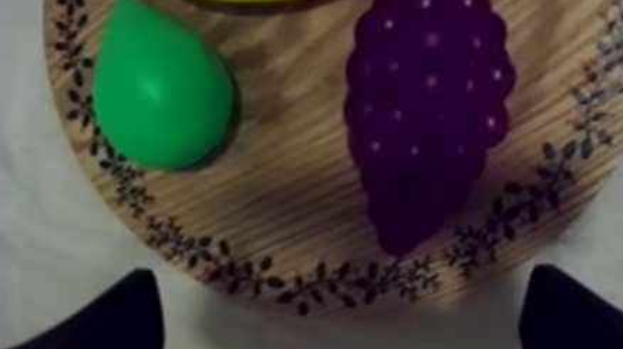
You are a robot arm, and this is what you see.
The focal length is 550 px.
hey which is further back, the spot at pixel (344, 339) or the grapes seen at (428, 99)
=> The spot at pixel (344, 339).
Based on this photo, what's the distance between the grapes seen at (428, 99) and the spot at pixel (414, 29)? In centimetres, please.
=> Around 2.7 cm.
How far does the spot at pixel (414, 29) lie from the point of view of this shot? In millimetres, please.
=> Around 203 mm.
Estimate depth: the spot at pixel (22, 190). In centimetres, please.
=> Around 32.4 cm.
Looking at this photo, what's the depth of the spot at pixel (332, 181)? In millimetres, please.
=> Around 271 mm.
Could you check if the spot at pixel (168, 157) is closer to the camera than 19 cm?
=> No.
